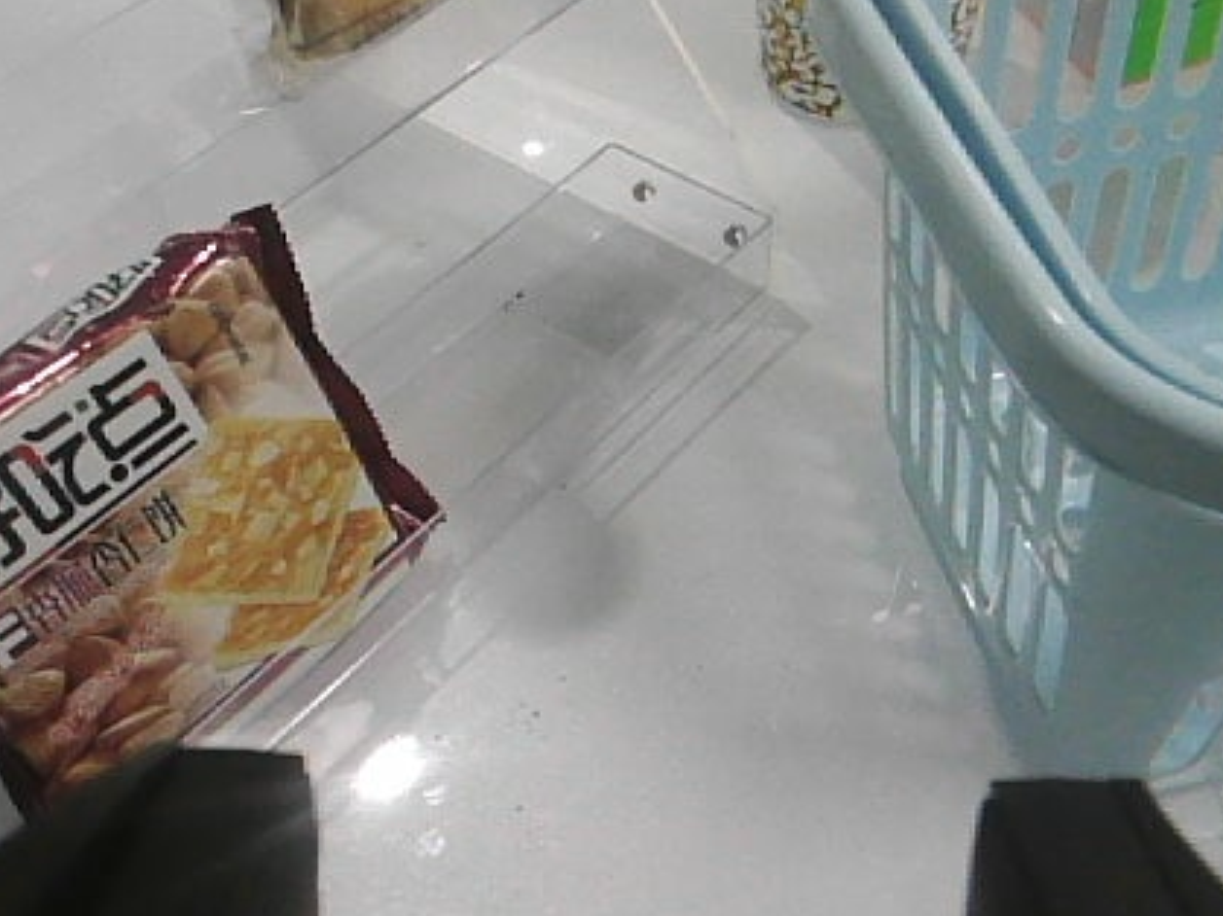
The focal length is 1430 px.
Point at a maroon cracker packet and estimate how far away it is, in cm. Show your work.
Location: (156, 506)
Edge pixels: (6, 355), (224, 704)
Size in the image = √((224 - 6)² + (704 - 355)²) = 411 px
Physical size ≈ 11.1 cm
Distance from the camera = focal length × physical size / size in the image = 1430 × 11.1 / 411 = 38.6 cm
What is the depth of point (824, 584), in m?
0.458
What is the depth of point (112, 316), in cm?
36.4
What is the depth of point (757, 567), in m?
0.464
